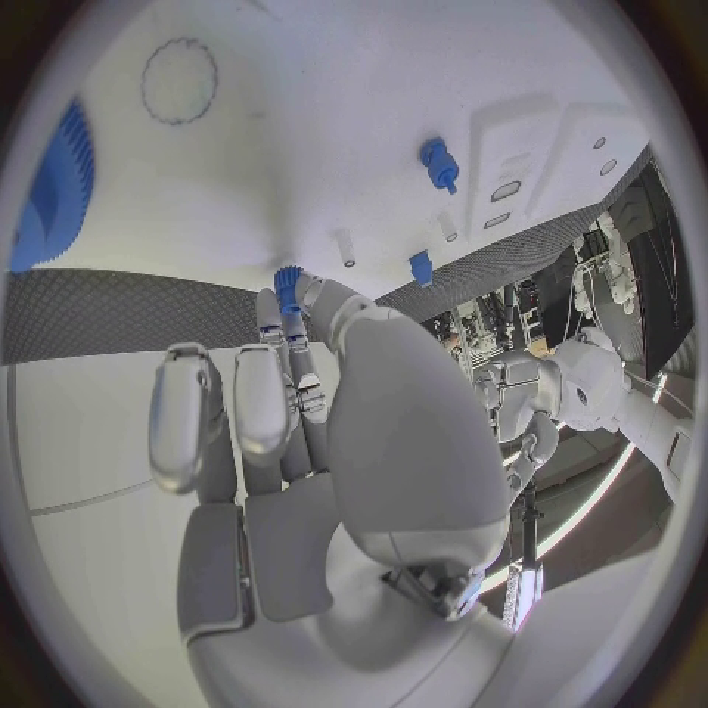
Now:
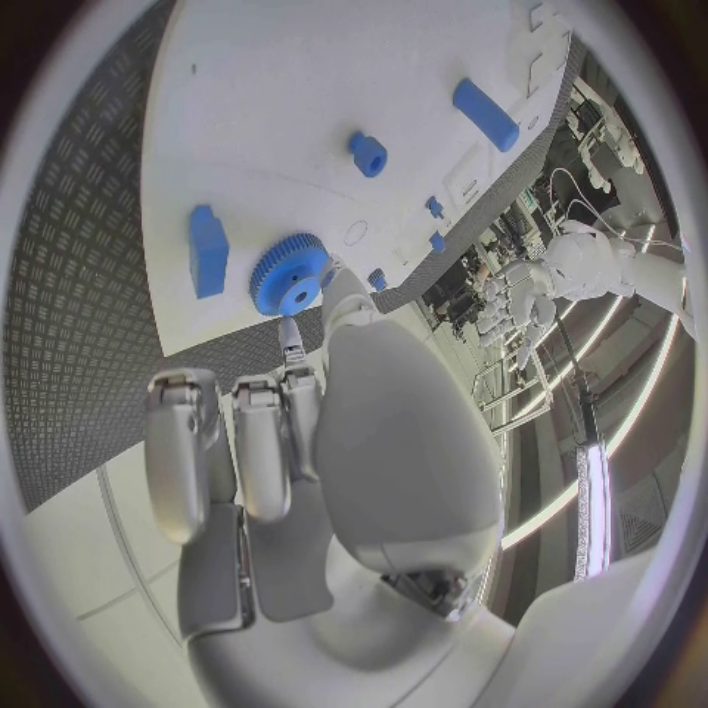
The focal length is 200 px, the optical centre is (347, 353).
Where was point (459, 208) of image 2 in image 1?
[471, 229]
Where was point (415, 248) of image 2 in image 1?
[380, 254]
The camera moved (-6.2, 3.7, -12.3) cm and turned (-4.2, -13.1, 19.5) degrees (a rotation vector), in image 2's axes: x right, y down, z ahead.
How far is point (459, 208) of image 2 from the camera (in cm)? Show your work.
Same point in image 1: (471, 229)
Lens distortion: too large to triangulate
Depth ≈ 23.1 cm
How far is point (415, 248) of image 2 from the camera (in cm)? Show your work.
Same point in image 1: (380, 254)
Lens distortion: too large to triangulate
Depth ≈ 25.5 cm
